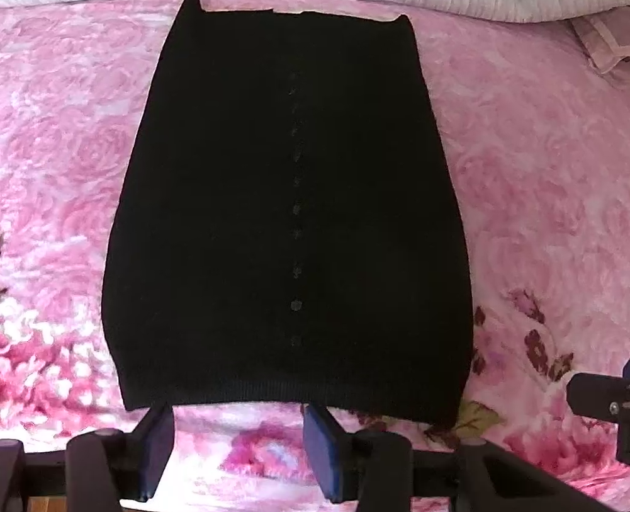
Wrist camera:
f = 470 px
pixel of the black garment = (286, 211)
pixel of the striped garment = not visible
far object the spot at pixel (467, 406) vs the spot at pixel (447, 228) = spot at pixel (447, 228)
